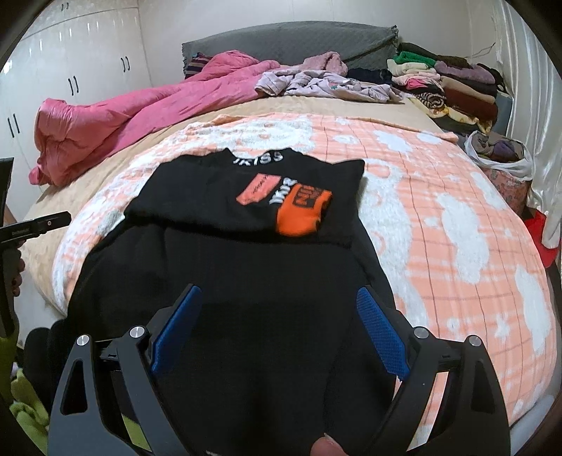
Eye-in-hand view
> depth check: the peach-and-white blanket @ (439,217) beyond the pink quilt @ (132,115)?
no
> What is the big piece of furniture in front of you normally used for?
It is a bed, which is normally used for sleeping and resting.
> Is the camera more than 500 mm away from the point at (341,253)?
no
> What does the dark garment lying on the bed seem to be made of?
Soft fabric
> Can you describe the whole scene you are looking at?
I see a bedroom with a bed covered by a peach-and-white patterned blanket, and a black garment with an orange and pink print is spread out on top. A bright pink cover is bunched up on the left side, and a pile of clothes is stacked at the back right. White cupboards stand on the left and a pale curtain hangs on the right.
> Report the depth value at the point at (433,263). A rough figure will do.
about 201 mm
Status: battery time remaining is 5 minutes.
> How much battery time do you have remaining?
5 minutes
> Looking at this photo, what's the depth of the point at (126,318)? A rough figure will do.
about 179 mm
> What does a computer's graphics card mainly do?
It processes and produces the images shown on the screen.
